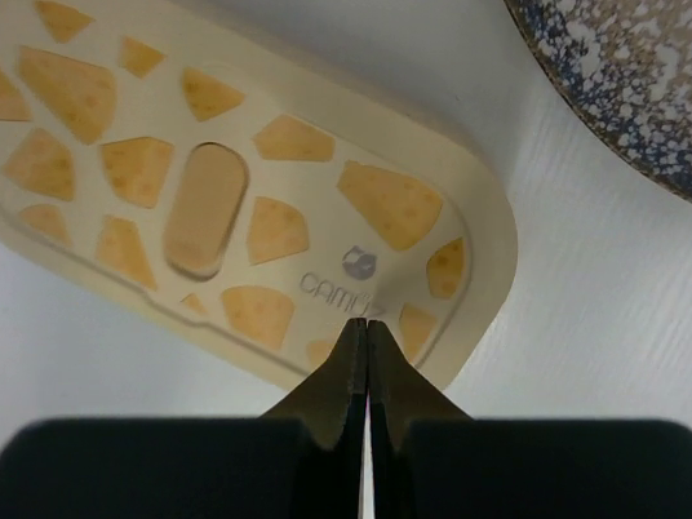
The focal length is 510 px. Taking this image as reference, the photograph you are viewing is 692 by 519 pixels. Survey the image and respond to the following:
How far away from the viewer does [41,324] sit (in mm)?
263

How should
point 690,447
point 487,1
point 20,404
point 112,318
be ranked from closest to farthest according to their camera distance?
point 690,447
point 487,1
point 112,318
point 20,404

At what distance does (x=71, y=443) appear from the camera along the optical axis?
34 millimetres

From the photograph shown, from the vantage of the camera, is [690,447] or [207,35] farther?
[207,35]

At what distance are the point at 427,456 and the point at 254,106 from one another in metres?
0.127

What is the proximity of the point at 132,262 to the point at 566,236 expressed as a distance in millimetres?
155

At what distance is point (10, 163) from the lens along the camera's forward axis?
17.0 centimetres

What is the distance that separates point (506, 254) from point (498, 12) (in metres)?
0.083

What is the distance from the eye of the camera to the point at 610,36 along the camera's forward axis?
0.492 ft

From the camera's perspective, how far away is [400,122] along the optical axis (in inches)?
5.37

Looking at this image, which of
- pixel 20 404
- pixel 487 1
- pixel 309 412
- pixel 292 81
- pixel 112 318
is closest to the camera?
pixel 309 412

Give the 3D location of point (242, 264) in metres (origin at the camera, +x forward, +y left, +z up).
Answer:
(0.163, 0.033, -0.001)

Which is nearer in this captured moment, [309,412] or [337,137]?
[309,412]

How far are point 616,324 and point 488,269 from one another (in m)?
0.084

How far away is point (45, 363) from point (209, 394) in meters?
0.093

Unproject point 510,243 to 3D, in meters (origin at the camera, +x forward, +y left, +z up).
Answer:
(0.140, -0.046, 0.005)

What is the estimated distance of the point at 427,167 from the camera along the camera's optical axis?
5.45 inches

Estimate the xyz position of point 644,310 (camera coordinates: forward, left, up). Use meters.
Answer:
(0.188, -0.115, -0.020)

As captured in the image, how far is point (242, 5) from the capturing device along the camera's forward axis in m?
0.182

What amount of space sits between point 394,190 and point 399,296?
0.033 m

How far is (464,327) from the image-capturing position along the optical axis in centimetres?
15.1

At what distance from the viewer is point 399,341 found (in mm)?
160

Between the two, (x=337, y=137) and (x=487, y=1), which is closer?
(x=337, y=137)
